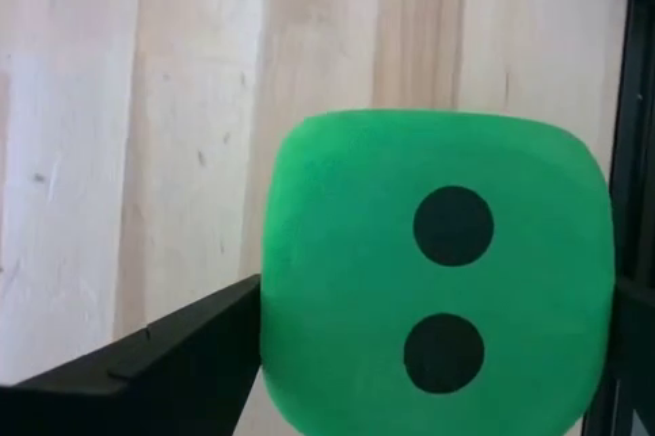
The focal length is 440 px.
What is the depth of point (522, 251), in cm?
9.0
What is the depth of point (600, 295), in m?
0.092
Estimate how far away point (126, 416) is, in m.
0.057
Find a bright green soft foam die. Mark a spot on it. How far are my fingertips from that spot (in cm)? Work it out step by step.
Where the fingertips would meet: at (435, 289), depth ≈ 11.0 cm
Bright green soft foam die: at (437, 280), depth ≈ 9.0 cm
Forward = object depth − fingertip depth = 9.0 − 11.0 = -2.0 cm
Right of the fingertips ≈ -0.1 cm
Down from the fingertips ≈ -0.5 cm
Straight-line distance = √(forward² + right² + down²) = √((-2.0)² + (-0.1)² + (-0.5)²) = 2.1 cm
